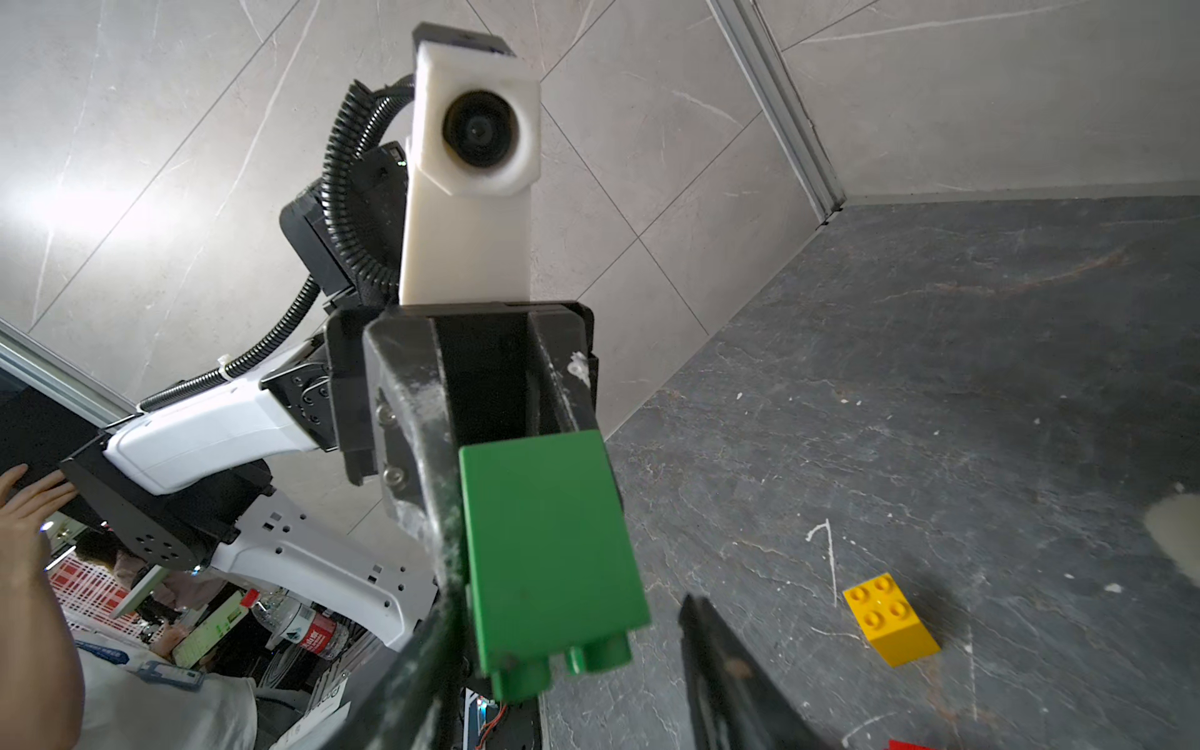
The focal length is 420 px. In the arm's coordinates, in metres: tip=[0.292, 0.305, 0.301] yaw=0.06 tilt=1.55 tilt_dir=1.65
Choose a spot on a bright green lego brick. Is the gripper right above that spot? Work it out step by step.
Bright green lego brick: at (556, 584)
Spot straight below the gripper: (580, 615)
Error right in the image ≈ 0.010 m, after correcting for the viewing angle (in raw pixels, the point is left of the landing spot)
Error up in the image ≈ -0.010 m, after correcting for the viewing angle (in raw pixels, the point is above the landing spot)
Image right, in the arm's axes = (cos(yaw), sin(yaw)) = (cos(0.06), sin(0.06)) = (0.998, 0.060)
Image up, in the arm's axes = (-sin(yaw), cos(yaw)) = (-0.060, 0.998)
Move = error right × image right + error up × image up = 0.010 × (0.998, 0.060) + (-0.010) × (-0.060, 0.998) = (0.011, -0.009) m
Goal = tip + move = (0.292, 0.305) + (0.011, -0.009) = (0.303, 0.296) m
Length of the move = √(0.011² + (-0.009)²) = 0.014 m
Lined up (within 0.02 m)? 0.014 < 0.02, so yes
